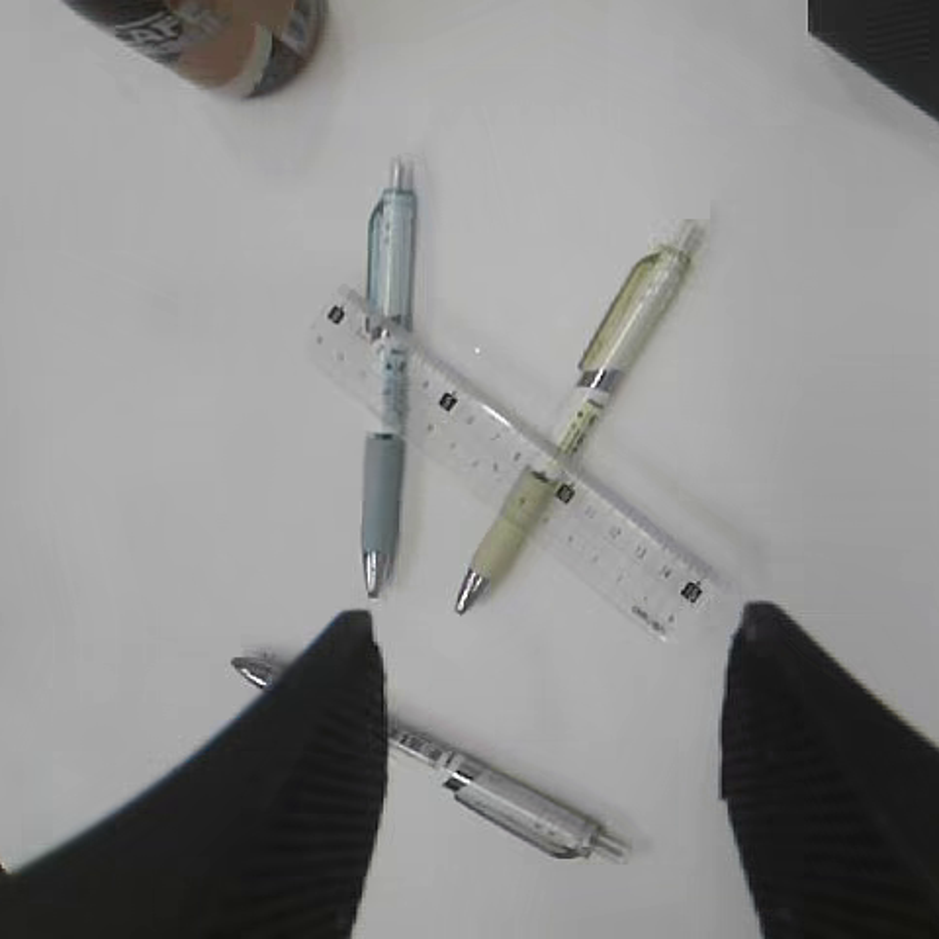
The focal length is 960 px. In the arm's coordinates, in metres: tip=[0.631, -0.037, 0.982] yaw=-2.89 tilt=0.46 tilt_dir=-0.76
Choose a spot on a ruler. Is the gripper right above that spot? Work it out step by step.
Ruler: pixel (517, 468)
Spot straight below the gripper: (687, 485)
Offset right in the picture ≈ -0.057 m
Offset up in the picture ≈ 0.004 m
Picture right, in the arm's axes = (cos(yaw), sin(yaw)) = (cos(-2.89), sin(-2.89)) = (-0.969, -0.249)
Picture up, in the arm's axes = (-sin(yaw), cos(yaw)) = (0.249, -0.969)
Move = offset right × picture right + offset up × picture up = -0.057 × (-0.969, -0.249) + 0.004 × (0.249, -0.969) = (0.056, 0.010) m
New position = tip + move = (0.631, -0.037) + (0.056, 0.010) = (0.687, -0.027) m
Length of the move = √(0.056² + 0.010²) = 0.057 m
Lined up (within 0.02 m)? 0.057 ≥ 0.02, so no
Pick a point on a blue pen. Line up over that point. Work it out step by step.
Blue pen: pixel (382, 495)
Spot straight below the gripper: (687, 485)
Offset right in the picture ≈ -0.104 m
Offset up in the picture ≈ -0.005 m
Picture right, in the arm's axes = (cos(yaw), sin(yaw)) = (cos(-2.89), sin(-2.89)) = (-0.969, -0.249)
Picture up, in the arm's axes = (-sin(yaw), cos(yaw)) = (0.249, -0.969)
Move = offset right × picture right + offset up × picture up = -0.104 × (-0.969, -0.249) + (-0.005) × (0.249, -0.969) = (0.100, 0.031) m
New position = tip + move = (0.631, -0.037) + (0.100, 0.031) = (0.731, -0.006) m
Length of the move = √(0.100² + 0.031²) = 0.105 m
Lined up already (within 0.02 m)? 0.105 ≥ 0.02, so no
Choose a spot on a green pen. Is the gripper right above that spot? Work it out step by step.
Green pen: pixel (564, 419)
Spot straight below the gripper: (687, 485)
Offset right in the picture ≈ -0.041 m
Offset up in the picture ≈ 0.021 m
Picture right, in the arm's axes = (cos(yaw), sin(yaw)) = (cos(-2.89), sin(-2.89)) = (-0.969, -0.249)
Picture up, in the arm's axes = (-sin(yaw), cos(yaw)) = (0.249, -0.969)
Move = offset right × picture right + offset up × picture up = -0.041 × (-0.969, -0.249) + 0.021 × (0.249, -0.969) = (0.045, -0.010) m
New position = tip + move = (0.631, -0.037) + (0.045, -0.010) = (0.676, -0.047) m
Length of the move = √(0.045² + (-0.010)²) = 0.046 m
Lined up (within 0.02 m)? 0.046 ≥ 0.02, so no
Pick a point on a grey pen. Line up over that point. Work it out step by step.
Grey pen: pixel (497, 793)
Spot straight below the gripper: (687, 485)
Offset right in the picture ≈ -0.060 m
Offset up in the picture ≈ -0.102 m
Picture right, in the arm's axes = (cos(yaw), sin(yaw)) = (cos(-2.89), sin(-2.89)) = (-0.969, -0.249)
Picture up, in the arm's axes = (-sin(yaw), cos(yaw)) = (0.249, -0.969)
Move = offset right × picture right + offset up × picture up = -0.060 × (-0.969, -0.249) + (-0.102) × (0.249, -0.969) = (0.033, 0.114) m
New position = tip + move = (0.631, -0.037) + (0.033, 0.114) = (0.664, 0.077) m
Length of the move = √(0.033² + 0.114²) = 0.119 m
Lined up already (within 0.02 m)? 0.119 ≥ 0.02, so no
